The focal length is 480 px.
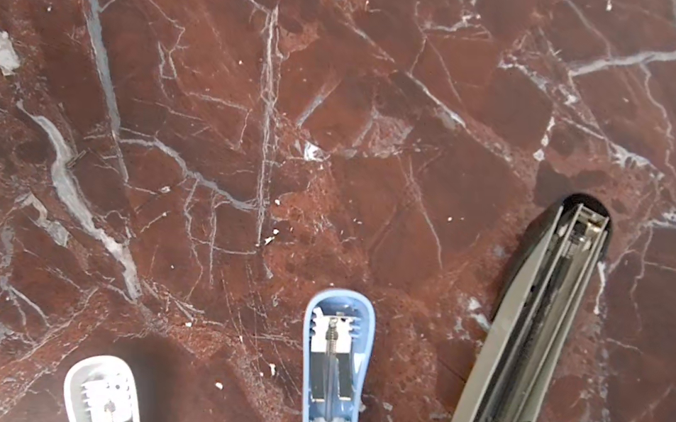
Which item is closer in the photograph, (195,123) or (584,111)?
(195,123)

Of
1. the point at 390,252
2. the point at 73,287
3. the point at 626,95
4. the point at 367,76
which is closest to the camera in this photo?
the point at 73,287

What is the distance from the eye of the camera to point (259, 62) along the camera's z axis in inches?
11.09

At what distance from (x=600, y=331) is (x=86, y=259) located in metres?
0.25

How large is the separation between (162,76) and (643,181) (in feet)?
0.86

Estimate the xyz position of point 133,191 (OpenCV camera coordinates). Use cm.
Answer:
(-10.6, -0.9, 23.6)

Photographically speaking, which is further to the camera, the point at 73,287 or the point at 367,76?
the point at 367,76

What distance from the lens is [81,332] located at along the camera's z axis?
20.2 cm

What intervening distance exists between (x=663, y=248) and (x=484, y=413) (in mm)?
138

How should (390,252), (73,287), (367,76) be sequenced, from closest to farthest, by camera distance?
(73,287), (390,252), (367,76)

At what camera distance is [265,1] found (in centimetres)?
30.0

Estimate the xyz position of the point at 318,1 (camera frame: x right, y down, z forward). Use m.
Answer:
(-0.016, -0.113, 0.307)

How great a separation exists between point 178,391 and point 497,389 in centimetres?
13.6

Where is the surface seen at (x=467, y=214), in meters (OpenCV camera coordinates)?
(0.063, 0.004, 0.266)

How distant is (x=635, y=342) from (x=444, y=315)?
0.295ft

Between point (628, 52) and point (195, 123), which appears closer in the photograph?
point (195, 123)

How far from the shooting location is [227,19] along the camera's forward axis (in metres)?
0.29

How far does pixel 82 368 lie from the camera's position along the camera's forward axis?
0.17 m

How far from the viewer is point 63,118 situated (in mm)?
245

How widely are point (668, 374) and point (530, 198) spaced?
3.85 inches

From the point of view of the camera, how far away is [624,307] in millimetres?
261

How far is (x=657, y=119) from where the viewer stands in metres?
0.31

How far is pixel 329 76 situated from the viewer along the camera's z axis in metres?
0.29
